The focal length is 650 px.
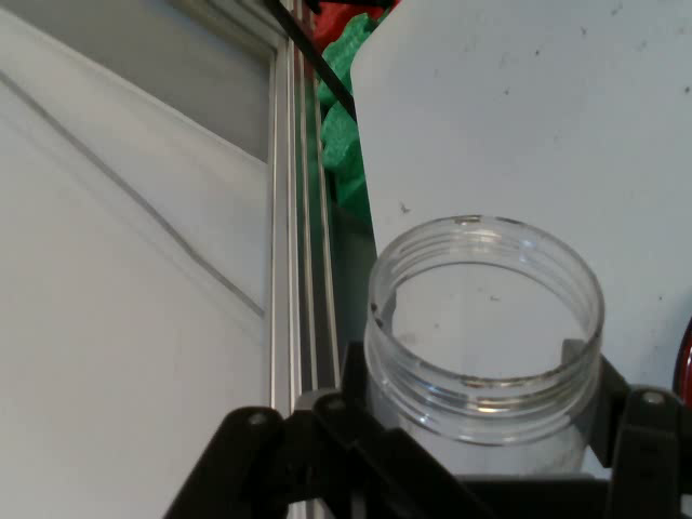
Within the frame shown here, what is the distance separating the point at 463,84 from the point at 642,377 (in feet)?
1.040

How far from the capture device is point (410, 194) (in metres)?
0.557

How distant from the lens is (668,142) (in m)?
0.379

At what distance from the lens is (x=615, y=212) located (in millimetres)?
387

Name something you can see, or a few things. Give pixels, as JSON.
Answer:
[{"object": "clear jar", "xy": [483, 323]}]

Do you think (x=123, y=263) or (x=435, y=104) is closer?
(x=435, y=104)

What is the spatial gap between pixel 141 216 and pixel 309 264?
0.183 meters

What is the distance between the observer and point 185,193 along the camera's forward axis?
75.3 centimetres

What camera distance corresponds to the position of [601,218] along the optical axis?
1.288ft

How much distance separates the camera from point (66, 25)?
2.570 ft

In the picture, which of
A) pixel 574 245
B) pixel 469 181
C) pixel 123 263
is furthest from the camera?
pixel 123 263

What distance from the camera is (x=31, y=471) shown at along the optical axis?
0.478 m

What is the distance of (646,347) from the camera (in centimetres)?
33.9

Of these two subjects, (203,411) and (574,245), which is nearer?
(574,245)

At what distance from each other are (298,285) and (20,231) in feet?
0.853

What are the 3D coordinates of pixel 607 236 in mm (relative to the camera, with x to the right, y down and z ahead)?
(153, -15, 385)

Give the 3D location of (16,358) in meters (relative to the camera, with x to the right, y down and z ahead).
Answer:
(-0.258, 0.076, 0.518)

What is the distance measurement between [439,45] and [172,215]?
33.3cm
